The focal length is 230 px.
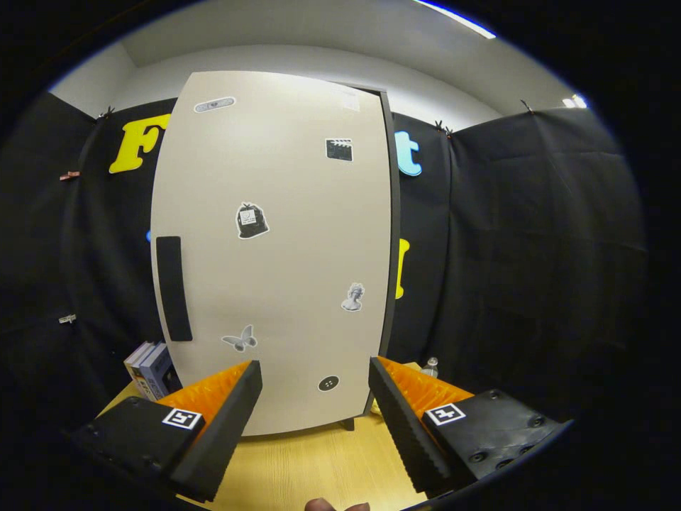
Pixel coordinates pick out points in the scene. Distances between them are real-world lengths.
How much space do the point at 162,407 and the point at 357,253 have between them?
0.926ft

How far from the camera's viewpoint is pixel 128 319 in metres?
0.560

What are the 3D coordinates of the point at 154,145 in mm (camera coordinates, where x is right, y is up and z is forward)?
(-683, 504, 573)

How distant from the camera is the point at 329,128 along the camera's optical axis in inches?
10.67

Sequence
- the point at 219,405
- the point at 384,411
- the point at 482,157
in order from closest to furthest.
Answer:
1. the point at 219,405
2. the point at 384,411
3. the point at 482,157

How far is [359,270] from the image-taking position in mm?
312

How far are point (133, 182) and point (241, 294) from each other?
0.800 m

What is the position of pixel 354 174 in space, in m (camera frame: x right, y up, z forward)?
(0.021, 0.125, 0.295)

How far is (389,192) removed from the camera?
0.325m

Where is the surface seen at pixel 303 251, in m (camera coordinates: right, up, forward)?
(-0.043, 0.005, 0.271)

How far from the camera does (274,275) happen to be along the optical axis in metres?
0.256

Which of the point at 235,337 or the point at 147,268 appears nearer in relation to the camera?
the point at 235,337

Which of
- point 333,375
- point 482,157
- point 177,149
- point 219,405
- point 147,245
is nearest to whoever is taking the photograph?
point 219,405

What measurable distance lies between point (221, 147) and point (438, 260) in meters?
1.033

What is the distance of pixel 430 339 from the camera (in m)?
1.048

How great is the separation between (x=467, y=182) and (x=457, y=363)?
39.26 inches

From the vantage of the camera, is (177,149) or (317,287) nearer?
(177,149)

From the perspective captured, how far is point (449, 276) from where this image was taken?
1018mm

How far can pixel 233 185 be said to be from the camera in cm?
22.3

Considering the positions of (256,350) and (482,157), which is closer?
(256,350)

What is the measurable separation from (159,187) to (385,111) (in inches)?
14.11

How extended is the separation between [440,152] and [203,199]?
119.1 cm

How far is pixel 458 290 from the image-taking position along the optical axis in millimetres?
991
